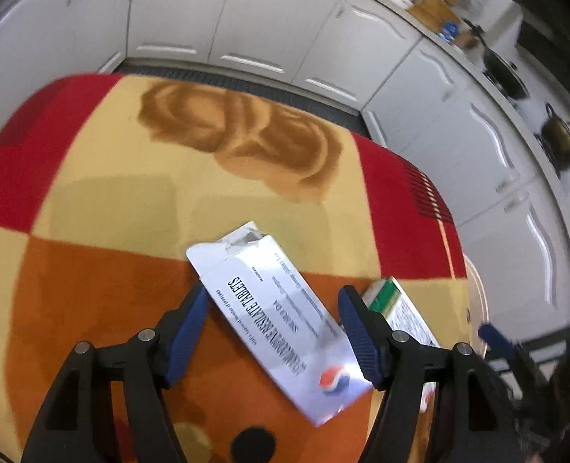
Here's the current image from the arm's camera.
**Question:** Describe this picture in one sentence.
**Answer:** Black gripper fingers reach over a red, yellow and orange patterned cloth holding a pale block-shaped item with a printed label and a smaller green-and-white item, with white cabinets in the background.

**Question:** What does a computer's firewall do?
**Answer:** Blocks unwanted network traffic

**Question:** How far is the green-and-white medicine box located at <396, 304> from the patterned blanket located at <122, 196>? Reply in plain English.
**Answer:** They're about 7.5 in apart.

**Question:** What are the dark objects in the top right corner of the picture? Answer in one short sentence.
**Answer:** They are dark pans or pots.

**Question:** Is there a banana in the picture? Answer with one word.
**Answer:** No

